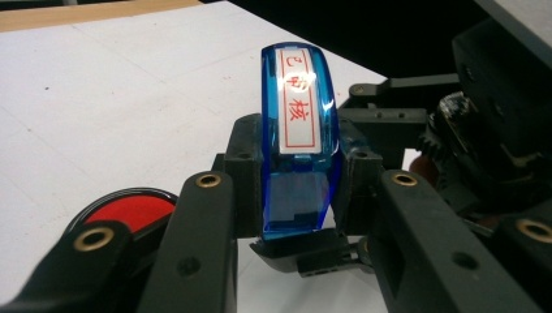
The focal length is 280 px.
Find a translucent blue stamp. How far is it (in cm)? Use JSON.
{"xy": [301, 161], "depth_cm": 8.8}
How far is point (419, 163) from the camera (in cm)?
16.1
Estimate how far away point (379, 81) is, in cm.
42.7
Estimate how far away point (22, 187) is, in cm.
17.1
